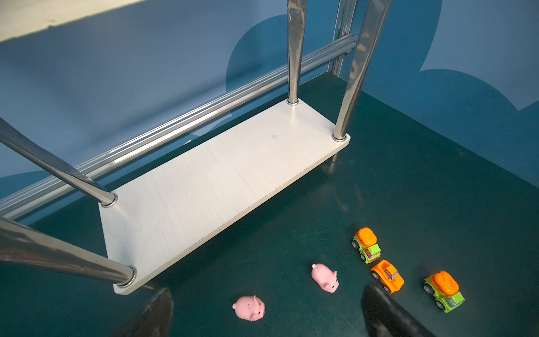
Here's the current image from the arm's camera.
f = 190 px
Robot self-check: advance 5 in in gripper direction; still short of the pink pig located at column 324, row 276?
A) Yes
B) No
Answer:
A
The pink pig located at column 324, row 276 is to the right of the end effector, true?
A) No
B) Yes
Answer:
B
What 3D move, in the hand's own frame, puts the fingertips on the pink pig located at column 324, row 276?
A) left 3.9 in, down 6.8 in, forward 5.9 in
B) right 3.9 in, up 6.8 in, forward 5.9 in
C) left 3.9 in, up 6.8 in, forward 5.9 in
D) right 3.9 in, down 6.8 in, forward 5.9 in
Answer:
D
